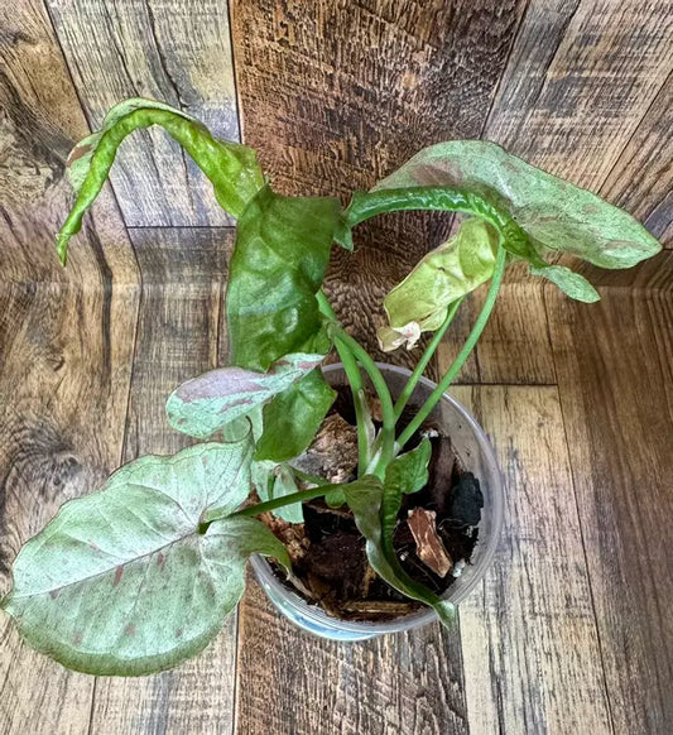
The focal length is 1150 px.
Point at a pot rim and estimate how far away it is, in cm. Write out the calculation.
Position in the image: (424, 613)
Edges: (326, 633), (488, 438)
Size in pixels = √((488 − 326)² + (633 − 438)²) = 254 px
Physical size ≈ 10.5 cm
Depth = focal length × physical size ÷ size in pixels = 1150 × 10.5 ÷ 254 = 47.5 cm
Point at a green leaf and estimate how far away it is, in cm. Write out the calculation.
Position in the image: (530, 201)
Edges: (414, 155), (657, 251)
Size in pixels = √((657 − 414)² + (251 − 155)²) = 261 px
Physical size ≈ 9.4 cm
Depth = focal length × physical size ÷ size in pixels = 1150 × 9.4 ÷ 261 = 41.4 cm
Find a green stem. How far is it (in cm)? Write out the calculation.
Position in the image: (461, 354)
Edges: (400, 447), (504, 250)
Size in pixels = √((504 − 400)² + (447 − 250)²) = 223 px
Physical size ≈ 8.6 cm
Depth = focal length × physical size ÷ size in pixels = 1150 × 8.6 ÷ 223 = 44.3 cm
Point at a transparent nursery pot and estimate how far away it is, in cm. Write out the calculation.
Position in the image: (489, 524)
Edges: (330, 638), (474, 421)
Size in pixels = √((474 − 330)² + (638 − 421)²) = 260 px
Physical size ≈ 11.2 cm
Depth = focal length × physical size ÷ size in pixels = 1150 × 11.2 ÷ 260 = 49.5 cm
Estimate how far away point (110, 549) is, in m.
0.394
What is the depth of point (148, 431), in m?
0.592
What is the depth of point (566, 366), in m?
0.622
